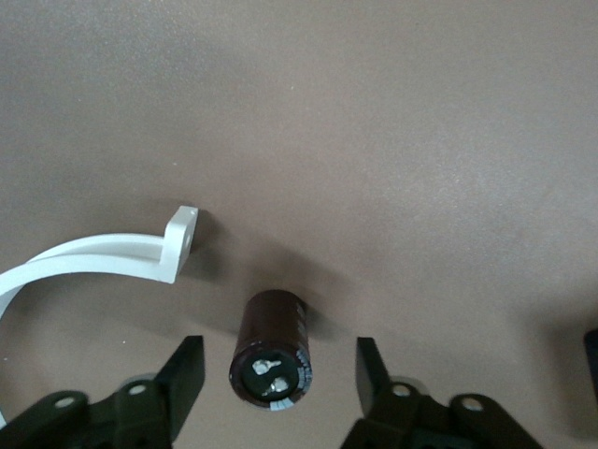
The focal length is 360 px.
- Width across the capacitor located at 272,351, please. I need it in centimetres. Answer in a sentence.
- For the capacitor located at 272,351, the width is 2.7 cm.
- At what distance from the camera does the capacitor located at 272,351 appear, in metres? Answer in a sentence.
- The distance between the lens and the capacitor located at 272,351 is 0.122 m.
